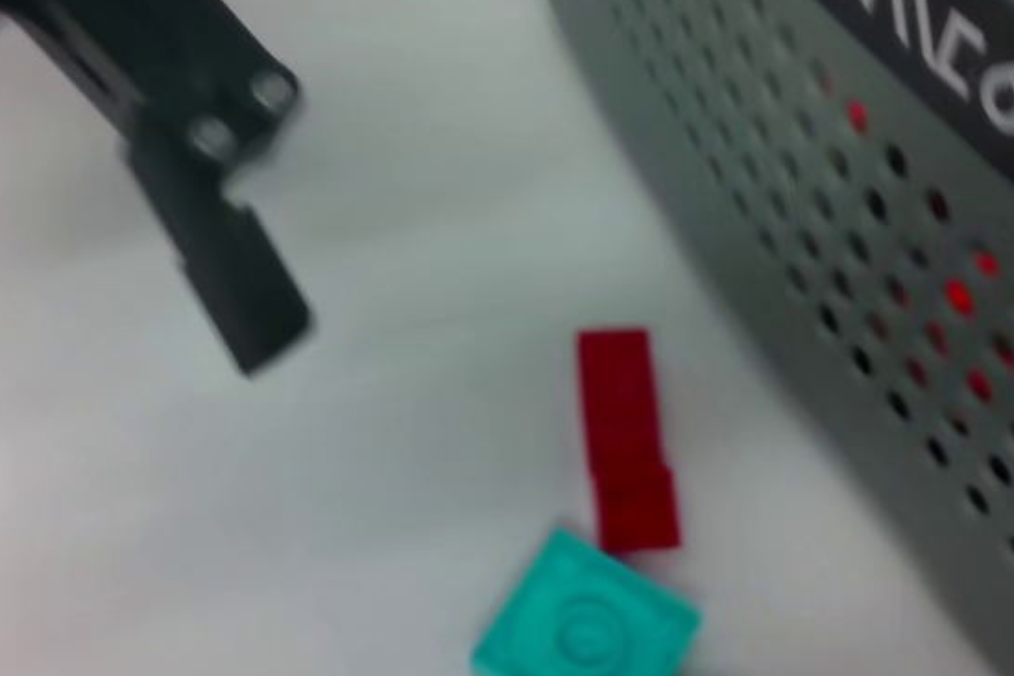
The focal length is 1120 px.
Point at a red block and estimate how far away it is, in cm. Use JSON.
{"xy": [625, 434], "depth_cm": 23.2}
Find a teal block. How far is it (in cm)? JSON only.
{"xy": [590, 639], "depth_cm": 20.8}
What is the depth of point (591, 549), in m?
0.22
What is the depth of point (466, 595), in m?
0.22
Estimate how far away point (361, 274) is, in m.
0.27
